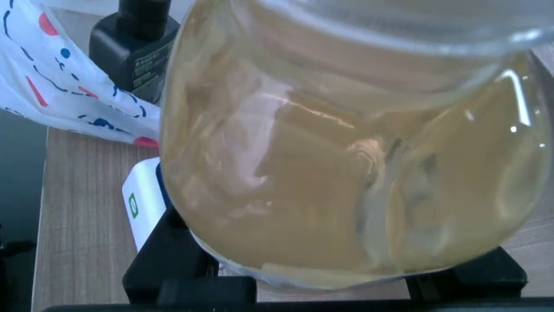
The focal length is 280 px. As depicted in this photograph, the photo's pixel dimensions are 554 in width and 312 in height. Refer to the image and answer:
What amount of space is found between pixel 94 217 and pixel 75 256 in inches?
1.27

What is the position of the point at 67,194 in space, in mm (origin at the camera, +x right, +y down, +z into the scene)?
(-171, 33, 231)

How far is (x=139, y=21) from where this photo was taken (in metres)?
0.202

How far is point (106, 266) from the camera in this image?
222 millimetres

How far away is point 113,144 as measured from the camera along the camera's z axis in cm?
26.5

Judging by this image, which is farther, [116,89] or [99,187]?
[99,187]

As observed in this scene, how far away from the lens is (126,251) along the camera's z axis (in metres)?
0.231

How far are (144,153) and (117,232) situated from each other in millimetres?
77

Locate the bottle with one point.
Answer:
(347, 148)

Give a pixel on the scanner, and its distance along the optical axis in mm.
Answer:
(142, 204), 211 mm

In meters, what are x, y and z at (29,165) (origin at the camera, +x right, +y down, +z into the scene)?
(-0.733, 0.033, 0.835)

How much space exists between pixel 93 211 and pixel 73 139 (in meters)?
0.069

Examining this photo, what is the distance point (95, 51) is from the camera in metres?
0.207

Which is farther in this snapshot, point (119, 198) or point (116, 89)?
point (119, 198)

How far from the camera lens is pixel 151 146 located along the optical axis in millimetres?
259

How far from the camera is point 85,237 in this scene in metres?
0.224

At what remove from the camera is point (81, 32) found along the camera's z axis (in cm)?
28.2

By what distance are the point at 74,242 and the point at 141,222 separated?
0.057 m
